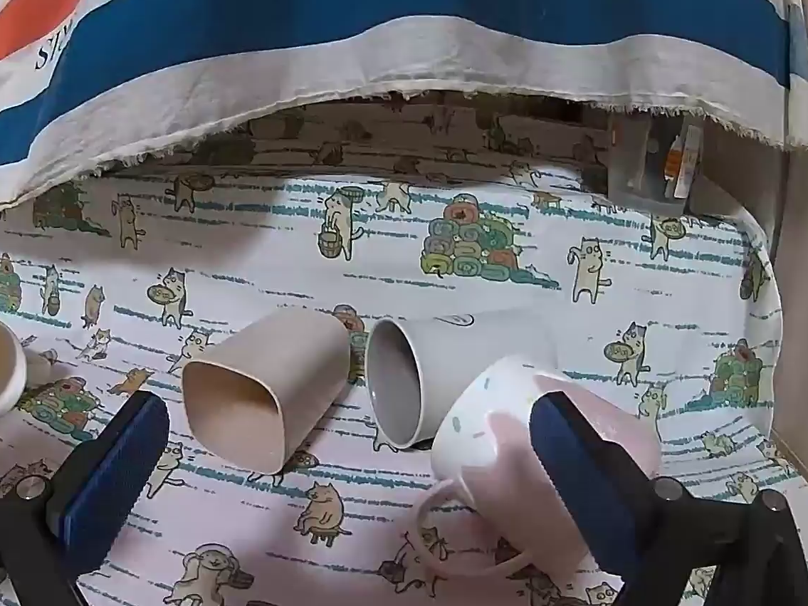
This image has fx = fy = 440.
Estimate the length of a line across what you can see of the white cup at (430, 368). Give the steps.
Physical size ~ 13.2 cm
Opposite edges: (368, 393), (545, 324)
Size in pixels = sqrt((545 - 368)**2 + (393 - 324)**2) = 190 px
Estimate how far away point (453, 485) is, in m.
0.187
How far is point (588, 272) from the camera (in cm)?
30.8
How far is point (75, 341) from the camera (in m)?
0.354
